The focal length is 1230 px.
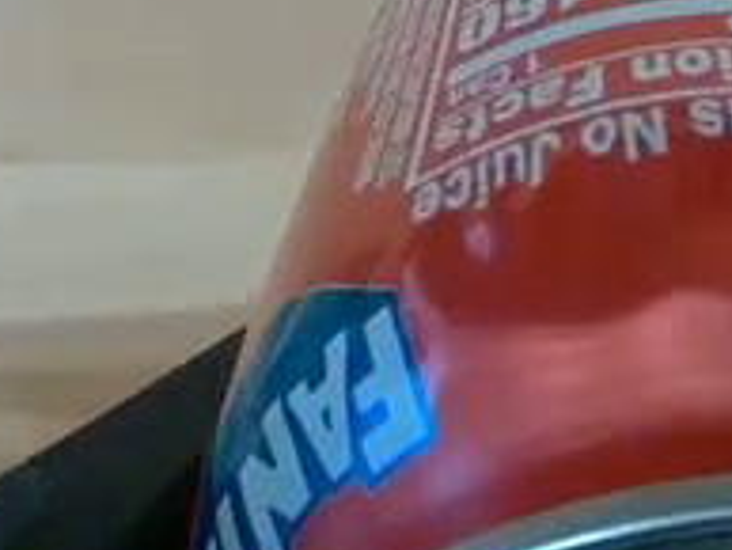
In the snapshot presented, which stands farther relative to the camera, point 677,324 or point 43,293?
point 43,293

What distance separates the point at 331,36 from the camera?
23.3 cm

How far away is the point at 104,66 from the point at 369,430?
0.19 meters

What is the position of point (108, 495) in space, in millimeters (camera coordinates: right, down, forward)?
(-14, 12, 74)

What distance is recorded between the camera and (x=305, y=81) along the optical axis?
0.24m

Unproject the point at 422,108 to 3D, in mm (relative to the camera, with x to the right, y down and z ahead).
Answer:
(4, -13, 93)

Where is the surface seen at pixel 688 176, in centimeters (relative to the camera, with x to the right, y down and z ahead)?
(2.0, -0.6, 7.4)

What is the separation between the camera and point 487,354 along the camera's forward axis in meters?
0.07

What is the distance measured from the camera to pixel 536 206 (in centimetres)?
7.6

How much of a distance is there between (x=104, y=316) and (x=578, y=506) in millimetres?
219

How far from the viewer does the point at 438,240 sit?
0.08m

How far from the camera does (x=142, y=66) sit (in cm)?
24.6

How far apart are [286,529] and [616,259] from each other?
25 mm

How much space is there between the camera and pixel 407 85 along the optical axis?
3.88 inches

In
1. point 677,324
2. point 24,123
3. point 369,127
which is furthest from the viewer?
point 24,123

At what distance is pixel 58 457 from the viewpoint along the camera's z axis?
3.09 inches

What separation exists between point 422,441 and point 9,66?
0.662 ft

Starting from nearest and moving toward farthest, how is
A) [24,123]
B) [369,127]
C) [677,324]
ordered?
[677,324]
[369,127]
[24,123]

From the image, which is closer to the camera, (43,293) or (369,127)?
(369,127)

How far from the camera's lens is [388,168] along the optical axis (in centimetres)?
8.9

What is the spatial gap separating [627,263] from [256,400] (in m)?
0.03

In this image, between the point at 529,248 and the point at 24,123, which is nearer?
the point at 529,248

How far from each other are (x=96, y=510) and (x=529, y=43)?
0.04m
